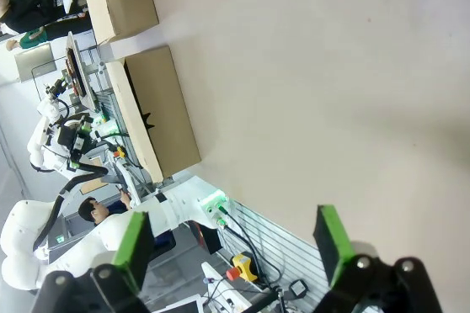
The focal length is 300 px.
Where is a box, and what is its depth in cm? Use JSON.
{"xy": [144, 80], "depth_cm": 53.4}
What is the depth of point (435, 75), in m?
0.171
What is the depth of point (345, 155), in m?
0.278
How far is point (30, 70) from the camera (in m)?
5.026
